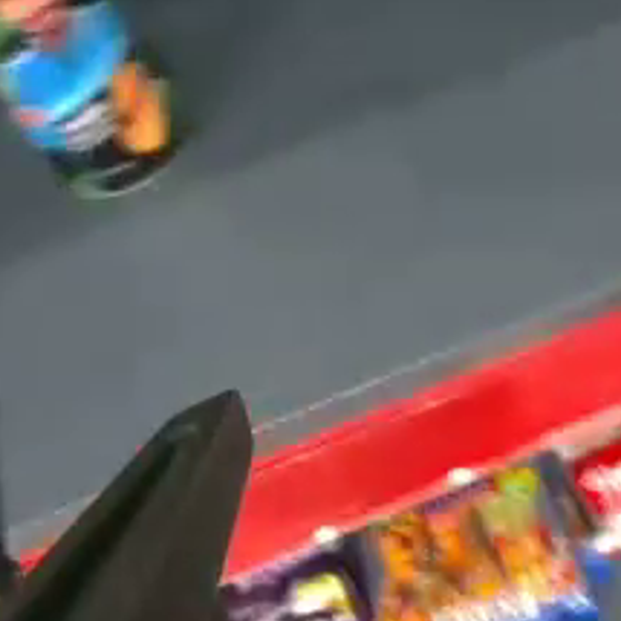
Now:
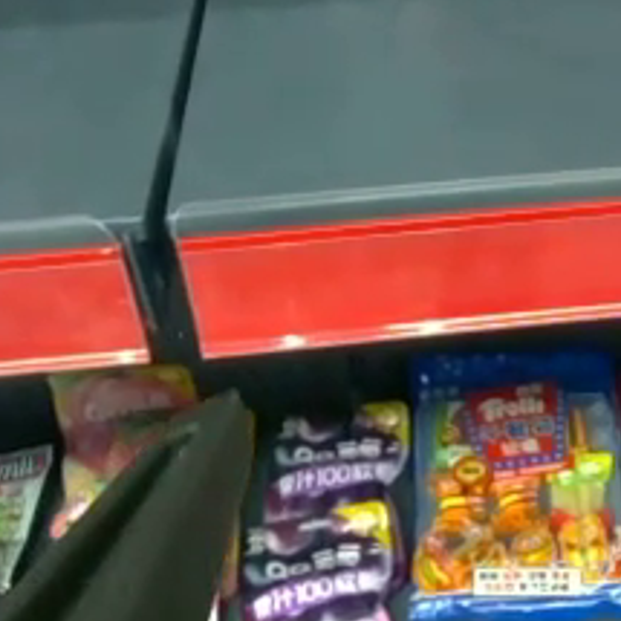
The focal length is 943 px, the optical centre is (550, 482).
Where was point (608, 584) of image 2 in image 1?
[559, 598]
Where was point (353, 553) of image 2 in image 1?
out of view
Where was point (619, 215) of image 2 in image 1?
[413, 415]
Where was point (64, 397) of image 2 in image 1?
hidden
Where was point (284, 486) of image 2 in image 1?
[241, 581]
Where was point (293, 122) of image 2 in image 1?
[94, 395]
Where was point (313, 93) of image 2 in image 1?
[106, 352]
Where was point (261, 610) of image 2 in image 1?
out of view
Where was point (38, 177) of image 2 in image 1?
out of view
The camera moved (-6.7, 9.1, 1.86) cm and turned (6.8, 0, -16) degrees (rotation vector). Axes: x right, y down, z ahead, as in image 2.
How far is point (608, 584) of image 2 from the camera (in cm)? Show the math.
In image 1: (559, 598)
Lens distortion: small
Without the rotation = (559, 598) rotated by (-6.8, 0, 16) degrees = (510, 710)
Shift in y = 710 - 584 = 126 px
Pixels from centre = 710 - 482 = 228 px
Depth = (focal length × move down - pixels from centre × move ahead) / shift = (943 × 9.1 - 228 × 1.86) / 126 = (8581.3 - 424.08) / 126 = 8157.22 / 126 = 64.7 cm
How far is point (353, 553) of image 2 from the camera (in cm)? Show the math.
In image 1: out of view, so can't triangulate
Depth ≈ 67.6 cm
